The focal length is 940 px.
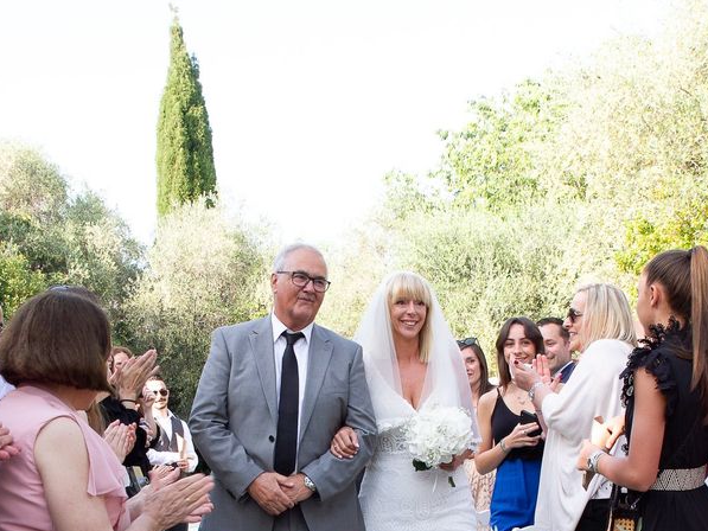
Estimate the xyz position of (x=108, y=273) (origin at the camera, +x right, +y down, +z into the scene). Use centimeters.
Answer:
(-828, 26, 3184)

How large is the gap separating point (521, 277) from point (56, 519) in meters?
24.8

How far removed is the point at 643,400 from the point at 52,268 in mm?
30038

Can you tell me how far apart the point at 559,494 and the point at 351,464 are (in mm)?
1461

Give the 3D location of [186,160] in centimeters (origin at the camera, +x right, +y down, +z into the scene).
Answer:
(-664, -417, 3752)

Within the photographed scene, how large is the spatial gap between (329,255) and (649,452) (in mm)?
30686

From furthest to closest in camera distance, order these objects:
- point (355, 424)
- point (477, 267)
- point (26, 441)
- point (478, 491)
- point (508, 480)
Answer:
point (477, 267), point (478, 491), point (508, 480), point (355, 424), point (26, 441)

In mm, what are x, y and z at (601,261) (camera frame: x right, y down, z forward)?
(5711, -96, 21769)

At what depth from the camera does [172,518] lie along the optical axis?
3.34 meters

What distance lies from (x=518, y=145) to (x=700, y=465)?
3246cm

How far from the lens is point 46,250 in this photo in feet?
103

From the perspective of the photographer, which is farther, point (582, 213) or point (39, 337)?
point (582, 213)

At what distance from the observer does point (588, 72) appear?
21.8m

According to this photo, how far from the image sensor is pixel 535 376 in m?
5.62

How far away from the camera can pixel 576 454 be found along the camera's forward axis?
5709 mm

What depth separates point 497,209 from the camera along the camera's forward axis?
3588cm

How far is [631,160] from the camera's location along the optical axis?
1922 centimetres

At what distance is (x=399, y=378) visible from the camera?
573cm

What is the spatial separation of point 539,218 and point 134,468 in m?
23.5

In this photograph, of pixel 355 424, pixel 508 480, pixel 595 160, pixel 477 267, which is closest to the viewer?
pixel 355 424

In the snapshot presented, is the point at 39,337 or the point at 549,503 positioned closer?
the point at 39,337

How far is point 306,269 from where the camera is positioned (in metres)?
5.31

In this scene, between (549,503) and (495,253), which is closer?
(549,503)
